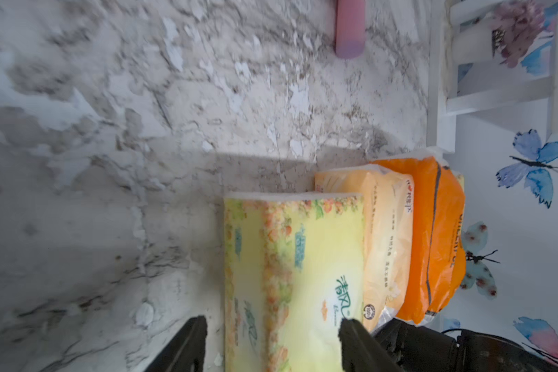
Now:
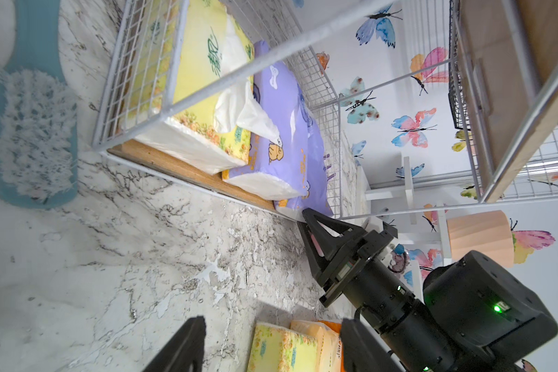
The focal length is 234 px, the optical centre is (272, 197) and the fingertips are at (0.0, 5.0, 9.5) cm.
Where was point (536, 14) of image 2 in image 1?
out of view
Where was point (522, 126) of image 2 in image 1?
out of view
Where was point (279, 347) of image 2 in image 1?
[261, 240]
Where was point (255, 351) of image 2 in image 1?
[229, 247]
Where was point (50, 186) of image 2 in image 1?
out of view
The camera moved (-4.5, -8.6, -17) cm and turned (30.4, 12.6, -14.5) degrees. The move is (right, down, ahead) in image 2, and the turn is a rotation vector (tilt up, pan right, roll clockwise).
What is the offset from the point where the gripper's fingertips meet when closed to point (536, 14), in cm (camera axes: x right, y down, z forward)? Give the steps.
Match in image 1: out of view, so can't triangulate
Estimated depth ~ 11.5 cm
Right of the camera ~ 13.0 cm
Down from the camera ~ -8.5 cm
From the fingertips = (right, down, depth) - fingertips = (13.0, -8.5, 11.5) - (0.0, 5.0, 9.5) = (13.0, -13.5, 2.0) cm
Would closing now pinch that exact spot? no
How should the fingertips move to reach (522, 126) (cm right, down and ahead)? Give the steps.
Match in image 1: out of view, so can't triangulate
Estimated depth ~ 12.9 cm
Right of the camera ~ 13.9 cm
Down from the camera ~ -3.7 cm
From the fingertips = (right, down, depth) - fingertips = (13.9, -3.7, 12.9) - (0.0, 5.0, 9.5) = (13.9, -8.7, 3.4) cm
Would closing now pinch that exact spot? no
